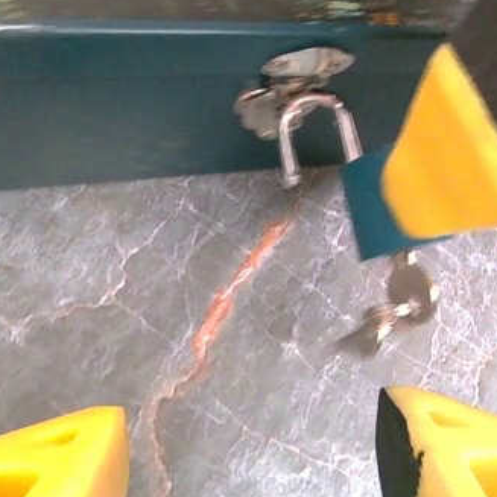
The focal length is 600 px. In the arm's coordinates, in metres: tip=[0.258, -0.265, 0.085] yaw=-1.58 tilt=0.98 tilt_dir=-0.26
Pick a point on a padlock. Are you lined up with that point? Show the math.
Padlock: pixel (362, 212)
Where the gripper would land if it went straight down: (159, 456)
Gap right in the picture ~ 0.035 m
Gap up in the picture ~ 0.050 m
Picture right, in the arm's axes = (cos(yaw), sin(yaw)) = (cos(-1.58), sin(-1.58)) = (-0.009, -1.000)
Picture up, in the arm's axes = (-sin(yaw), cos(yaw)) = (1.000, -0.009)
Move = gap right * picture right + gap up * picture up = 0.035 * (-0.009, -1.000) + 0.050 * (1.000, -0.009) = (0.050, -0.035) m
Target = tip + move = (0.258, -0.265) + (0.050, -0.035) = (0.308, -0.300) m
Length of the move = sqrt(0.050**2 + (-0.035)**2) = 0.061 m
Lined up (within 0.02 m)? 0.061 >= 0.02, so no
